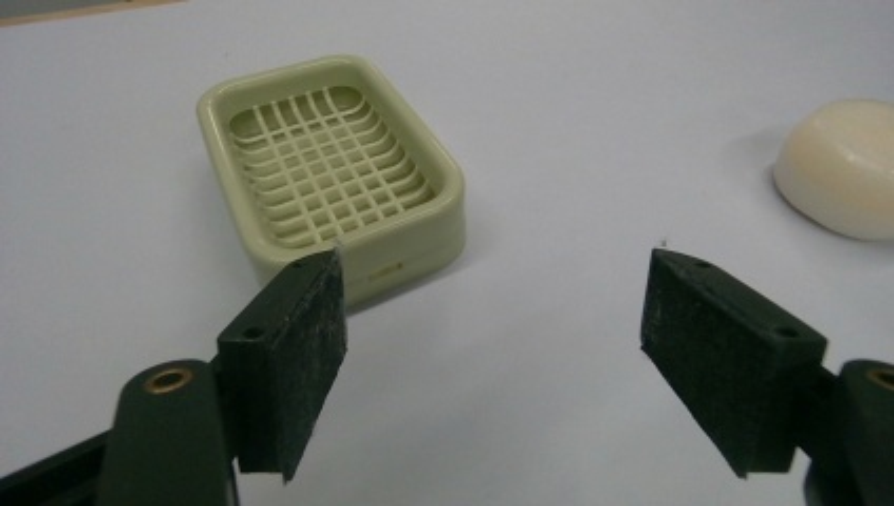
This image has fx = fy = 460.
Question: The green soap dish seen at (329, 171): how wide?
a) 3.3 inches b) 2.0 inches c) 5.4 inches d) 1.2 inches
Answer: a

